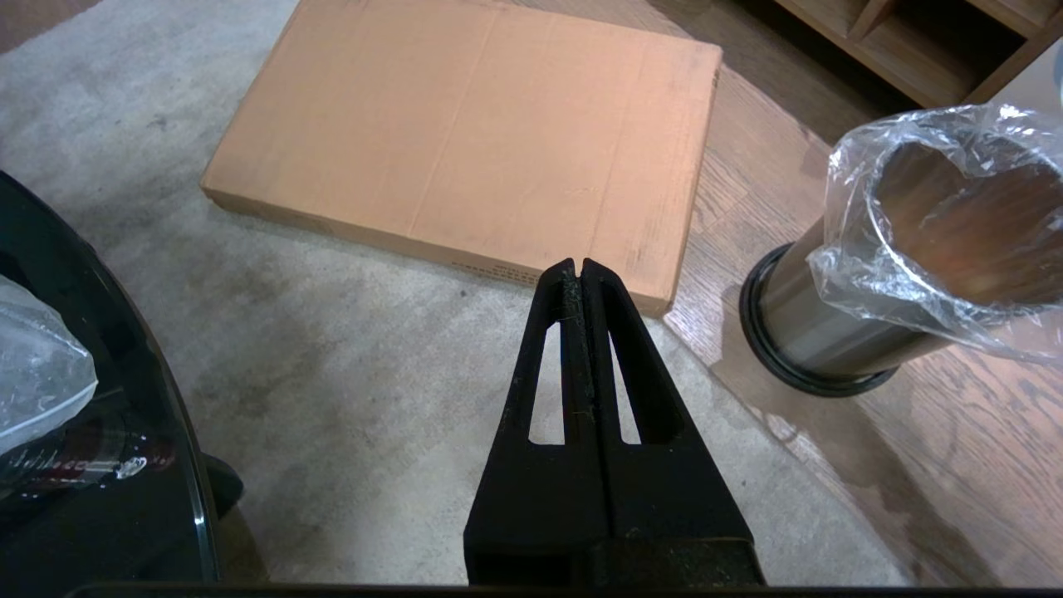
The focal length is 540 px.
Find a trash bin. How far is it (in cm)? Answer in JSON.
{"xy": [939, 296], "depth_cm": 44.5}
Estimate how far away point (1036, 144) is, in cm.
49.8
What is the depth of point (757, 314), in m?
0.750
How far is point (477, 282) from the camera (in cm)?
81.0
